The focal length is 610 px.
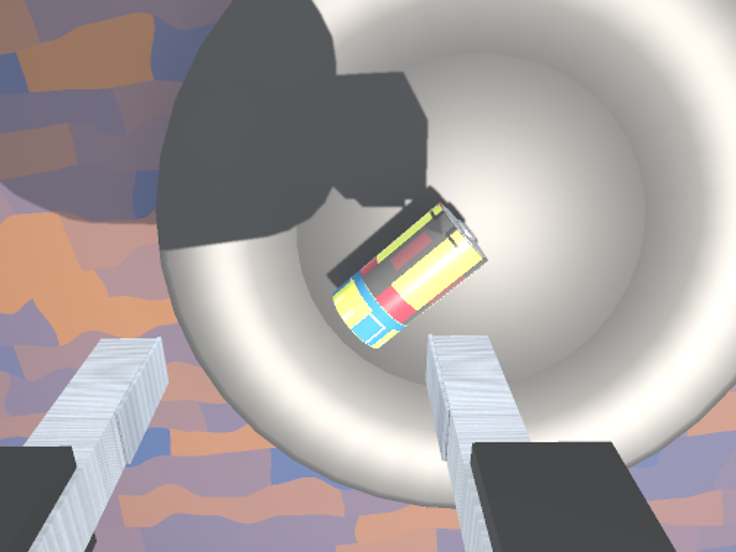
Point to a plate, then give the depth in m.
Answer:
[531, 136], 0.214 m

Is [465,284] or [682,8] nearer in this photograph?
[682,8]

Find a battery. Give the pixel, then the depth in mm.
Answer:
(408, 277), 204 mm

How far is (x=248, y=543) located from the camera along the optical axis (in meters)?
0.28

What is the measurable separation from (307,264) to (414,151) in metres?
0.06

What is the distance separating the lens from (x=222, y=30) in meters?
0.19

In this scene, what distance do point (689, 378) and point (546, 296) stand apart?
0.196 ft

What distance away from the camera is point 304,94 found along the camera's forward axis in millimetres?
207

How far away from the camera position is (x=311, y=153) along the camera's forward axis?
0.22 m

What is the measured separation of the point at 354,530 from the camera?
0.28m

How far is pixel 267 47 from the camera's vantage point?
0.646ft

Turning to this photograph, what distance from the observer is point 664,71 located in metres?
0.20

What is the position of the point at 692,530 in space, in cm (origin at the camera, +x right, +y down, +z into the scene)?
(14.2, 11.2, 26.9)

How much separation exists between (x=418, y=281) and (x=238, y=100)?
0.08 metres

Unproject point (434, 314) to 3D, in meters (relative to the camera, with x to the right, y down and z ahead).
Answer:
(0.026, 0.015, 0.236)

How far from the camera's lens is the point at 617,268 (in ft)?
0.75
